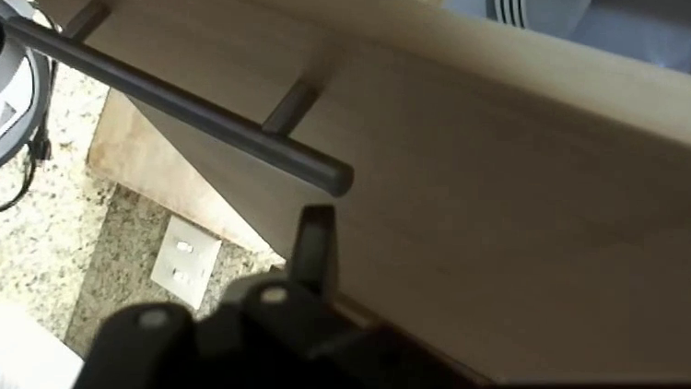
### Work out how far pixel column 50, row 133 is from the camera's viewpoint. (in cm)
Pixel column 50, row 133 sits about 106.6cm away.

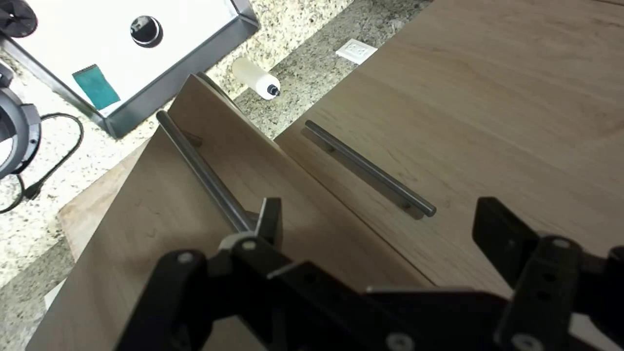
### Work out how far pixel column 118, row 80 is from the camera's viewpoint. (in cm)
Pixel column 118, row 80 sits about 101.9cm away.

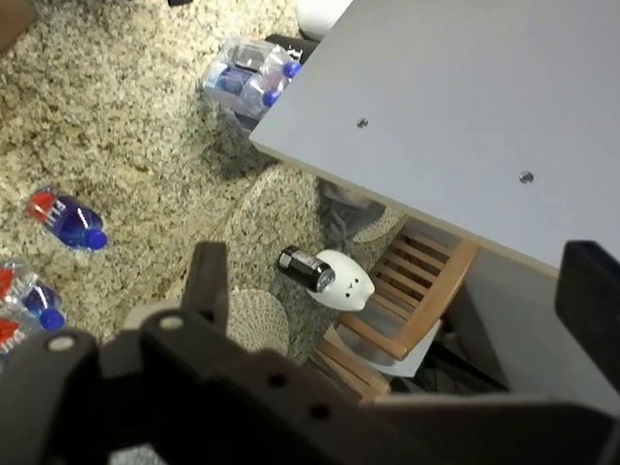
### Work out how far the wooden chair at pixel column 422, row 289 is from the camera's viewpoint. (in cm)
The wooden chair at pixel column 422, row 289 sits about 175.4cm away.

